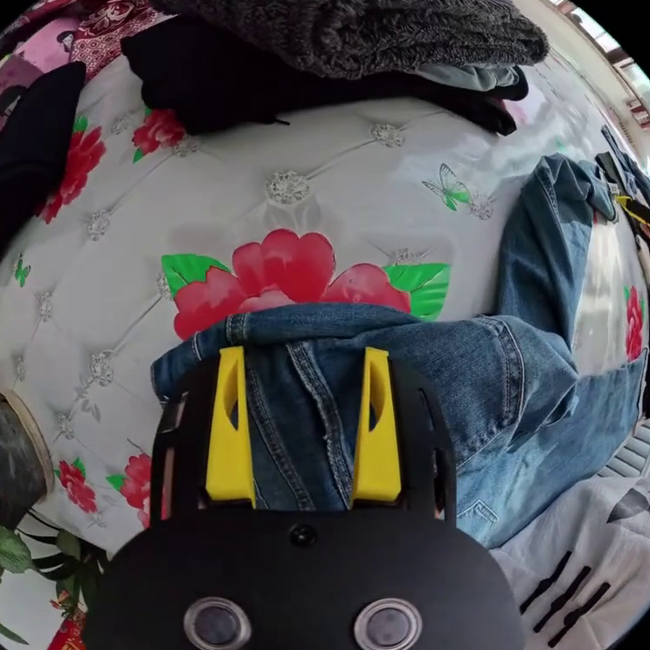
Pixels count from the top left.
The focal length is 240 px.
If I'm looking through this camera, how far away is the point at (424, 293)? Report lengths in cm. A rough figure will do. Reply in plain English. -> I'd estimate 18 cm.
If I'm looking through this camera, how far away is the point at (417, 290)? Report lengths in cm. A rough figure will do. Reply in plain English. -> I'd estimate 18 cm.
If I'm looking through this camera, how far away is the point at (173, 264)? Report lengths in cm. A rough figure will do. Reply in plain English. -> I'd estimate 16 cm.
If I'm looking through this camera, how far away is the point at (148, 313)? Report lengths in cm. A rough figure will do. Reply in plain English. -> I'd estimate 16 cm.
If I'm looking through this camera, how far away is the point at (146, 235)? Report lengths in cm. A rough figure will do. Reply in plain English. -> I'd estimate 16 cm.
